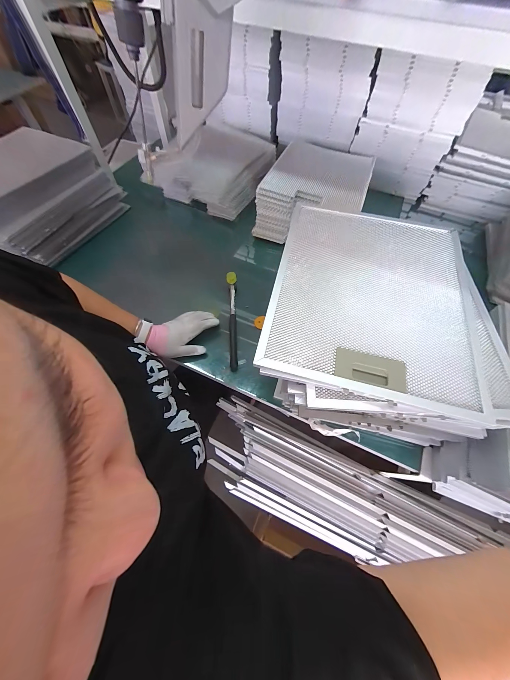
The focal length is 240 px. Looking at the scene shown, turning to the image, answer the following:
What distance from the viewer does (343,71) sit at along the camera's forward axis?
2.243ft

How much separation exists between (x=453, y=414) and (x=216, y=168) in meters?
0.85

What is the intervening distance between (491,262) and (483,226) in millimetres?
255

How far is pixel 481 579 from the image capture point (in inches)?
9.87

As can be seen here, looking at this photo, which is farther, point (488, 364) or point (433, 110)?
point (433, 110)

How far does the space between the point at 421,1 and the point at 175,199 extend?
0.71 m

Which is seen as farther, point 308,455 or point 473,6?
point 308,455

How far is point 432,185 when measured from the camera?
31.50 inches

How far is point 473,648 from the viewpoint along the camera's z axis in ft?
0.68

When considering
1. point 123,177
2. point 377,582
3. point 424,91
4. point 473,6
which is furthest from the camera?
point 123,177

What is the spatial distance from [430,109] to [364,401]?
885 millimetres

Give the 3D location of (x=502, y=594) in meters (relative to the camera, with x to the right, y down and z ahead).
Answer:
(0.246, 0.252, 0.237)

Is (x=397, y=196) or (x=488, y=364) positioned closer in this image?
(x=488, y=364)

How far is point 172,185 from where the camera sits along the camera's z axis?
73.5cm

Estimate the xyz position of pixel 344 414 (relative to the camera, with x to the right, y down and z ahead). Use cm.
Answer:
(14.7, 12.3, 39.2)

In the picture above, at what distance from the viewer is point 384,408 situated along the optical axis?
0.949 feet

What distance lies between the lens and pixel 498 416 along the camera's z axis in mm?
288

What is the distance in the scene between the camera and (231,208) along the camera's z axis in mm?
722

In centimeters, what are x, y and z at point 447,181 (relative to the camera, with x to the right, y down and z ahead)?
(62.6, -51.5, 77.6)

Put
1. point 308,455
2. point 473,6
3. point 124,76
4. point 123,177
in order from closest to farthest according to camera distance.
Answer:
point 473,6 → point 308,455 → point 123,177 → point 124,76

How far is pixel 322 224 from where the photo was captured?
43.9cm

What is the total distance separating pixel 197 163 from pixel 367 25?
1.805ft

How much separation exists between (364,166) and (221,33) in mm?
597
